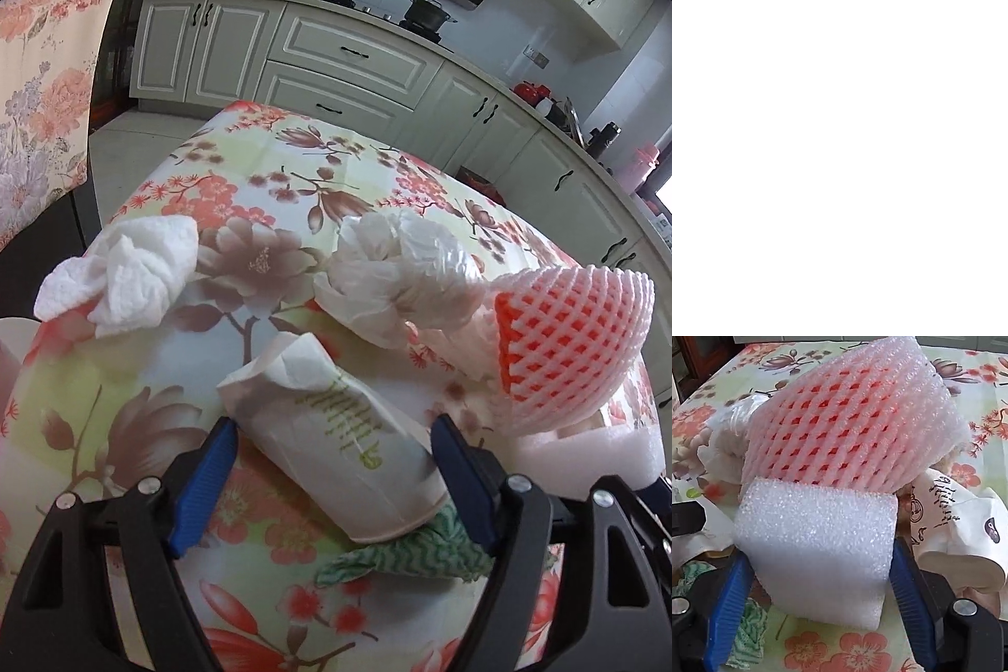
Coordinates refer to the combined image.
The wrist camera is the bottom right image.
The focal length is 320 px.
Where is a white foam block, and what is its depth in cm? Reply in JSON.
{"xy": [817, 545], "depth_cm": 9.6}
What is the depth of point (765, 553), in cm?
10.1
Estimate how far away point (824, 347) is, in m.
0.442
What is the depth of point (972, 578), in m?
0.147
